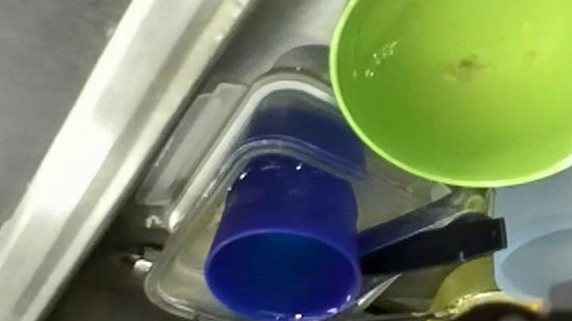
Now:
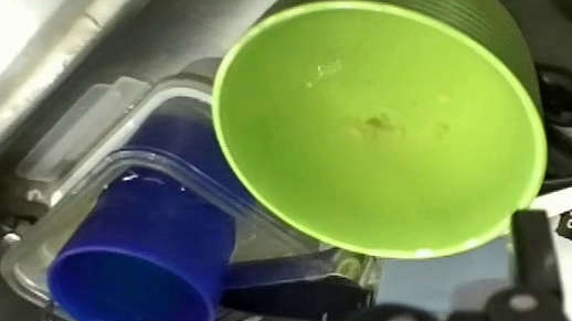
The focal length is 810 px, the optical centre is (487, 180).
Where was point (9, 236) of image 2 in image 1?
[139, 263]
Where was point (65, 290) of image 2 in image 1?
[222, 284]
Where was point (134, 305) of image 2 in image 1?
[290, 280]
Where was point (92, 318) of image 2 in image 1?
[249, 306]
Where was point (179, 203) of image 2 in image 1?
[301, 182]
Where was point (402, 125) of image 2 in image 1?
[492, 61]
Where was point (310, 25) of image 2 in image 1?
out of view
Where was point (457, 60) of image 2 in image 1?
out of view
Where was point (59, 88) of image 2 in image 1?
[206, 78]
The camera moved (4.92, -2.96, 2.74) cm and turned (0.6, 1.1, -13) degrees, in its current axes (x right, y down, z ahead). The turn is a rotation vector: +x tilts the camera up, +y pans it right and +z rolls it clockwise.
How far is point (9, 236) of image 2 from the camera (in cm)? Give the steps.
Match in image 1: (139, 263)
Lens distortion: small
Without the rotation = (139, 263) rotated by (-0.6, -1.1, 13) degrees = (109, 189)
Parallax in x = 109 - 9 = 100 px
Pixels from centre = 109 - 487 = -378 px
Depth = (focal length × move right - pixels from centre × move ahead) / parallax = (810 × 4.92 - (-378) × 2.74) / 100 = (3985.2 - (-1035.72)) / 100 = 5020.92 / 100 = 50.2 cm
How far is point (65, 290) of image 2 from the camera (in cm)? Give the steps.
Match in image 1: (222, 284)
Lens distortion: small
Without the rotation = (222, 284) rotated by (-0.6, -1.1, 13) degrees = (187, 229)
Parallax in x = 187 - 65 = 122 px
Pixels from centre = 187 - 487 = -300 px
Depth = (focal length × move right - pixels from centre × move ahead) / parallax = (810 × 4.92 - (-300) × 2.74) / 122 = (3985.2 - (-822)) / 122 = 4807.2 / 122 = 39.4 cm
